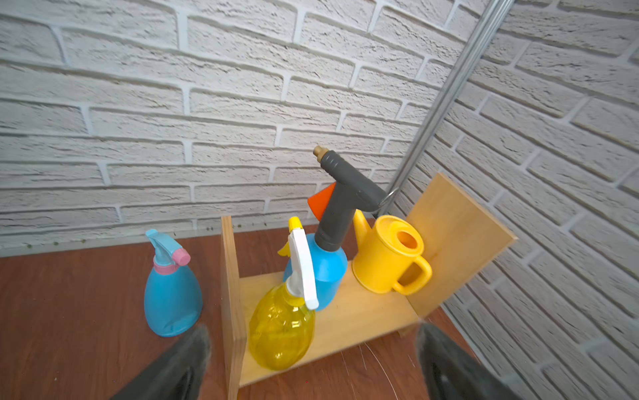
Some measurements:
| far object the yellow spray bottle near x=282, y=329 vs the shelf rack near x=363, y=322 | the shelf rack |
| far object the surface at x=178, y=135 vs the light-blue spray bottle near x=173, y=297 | the surface at x=178, y=135 |
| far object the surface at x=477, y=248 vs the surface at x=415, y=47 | the surface at x=415, y=47 |
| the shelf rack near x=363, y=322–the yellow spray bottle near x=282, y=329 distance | 189 mm |
